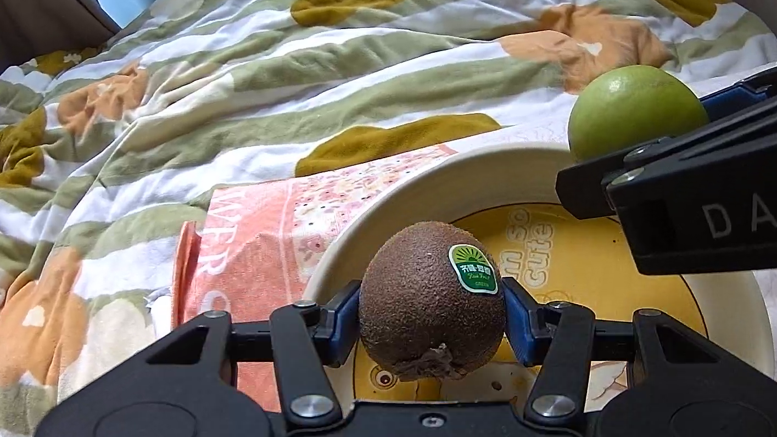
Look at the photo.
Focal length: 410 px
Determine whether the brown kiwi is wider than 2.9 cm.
Yep

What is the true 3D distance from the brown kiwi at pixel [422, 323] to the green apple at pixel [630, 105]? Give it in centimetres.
9.1 cm

